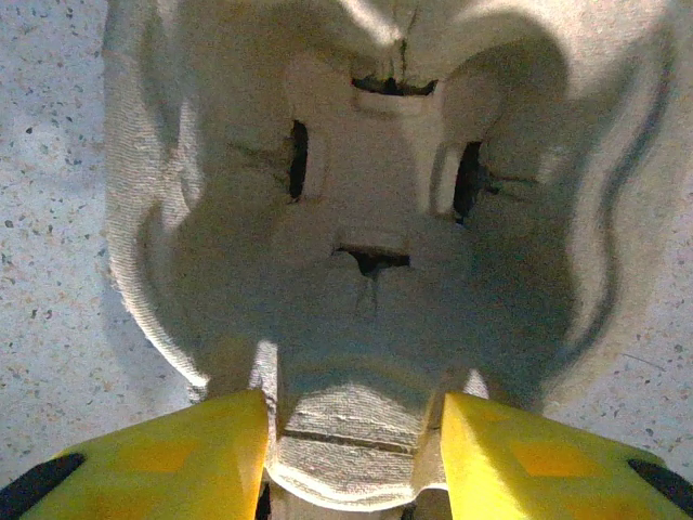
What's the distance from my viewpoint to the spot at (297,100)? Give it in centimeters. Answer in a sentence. The estimated depth of the spot at (297,100) from the camera is 11.3 cm.
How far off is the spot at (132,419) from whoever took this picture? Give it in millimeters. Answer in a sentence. In this image, the depth of the spot at (132,419) is roughly 184 mm.
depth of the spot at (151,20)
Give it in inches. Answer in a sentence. The distance between the lens and the spot at (151,20) is 2.9 in.
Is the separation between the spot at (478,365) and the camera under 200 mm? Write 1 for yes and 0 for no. 1
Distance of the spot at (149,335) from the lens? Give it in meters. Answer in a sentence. Measured from the camera, the spot at (149,335) is 0.087 m away.
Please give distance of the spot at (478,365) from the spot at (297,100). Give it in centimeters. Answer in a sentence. The direct distance between the spot at (478,365) and the spot at (297,100) works out to 8.1 cm.
